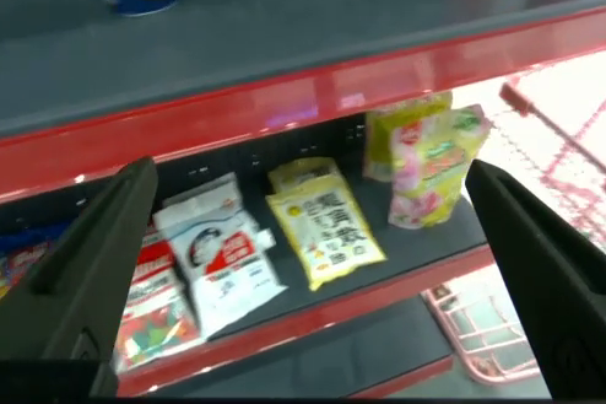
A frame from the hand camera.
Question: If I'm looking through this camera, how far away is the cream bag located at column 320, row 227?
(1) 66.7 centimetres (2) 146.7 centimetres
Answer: 1

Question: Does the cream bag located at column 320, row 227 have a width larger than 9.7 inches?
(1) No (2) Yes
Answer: 1

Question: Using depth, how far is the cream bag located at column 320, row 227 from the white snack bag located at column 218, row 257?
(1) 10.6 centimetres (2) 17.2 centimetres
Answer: 2

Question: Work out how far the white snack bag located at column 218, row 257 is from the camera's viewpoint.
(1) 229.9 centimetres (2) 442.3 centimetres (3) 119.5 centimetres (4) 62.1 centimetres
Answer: 4

